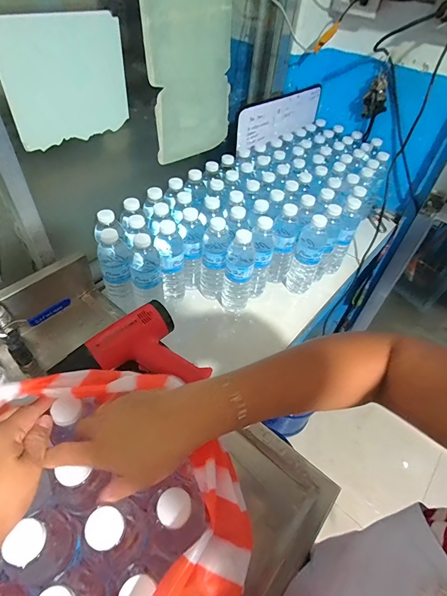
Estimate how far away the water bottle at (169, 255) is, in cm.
71.6
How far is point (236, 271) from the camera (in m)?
0.671
